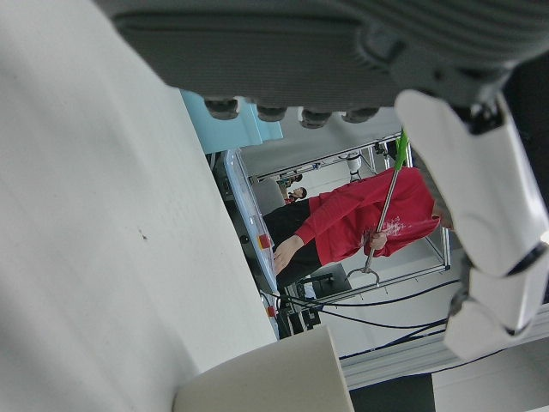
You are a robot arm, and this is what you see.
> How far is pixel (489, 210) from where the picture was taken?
80 mm
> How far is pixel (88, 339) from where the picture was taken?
183 mm
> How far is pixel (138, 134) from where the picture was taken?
326 mm
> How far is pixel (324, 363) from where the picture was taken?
221 mm
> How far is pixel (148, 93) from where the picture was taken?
387 mm
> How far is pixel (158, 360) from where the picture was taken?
246 mm
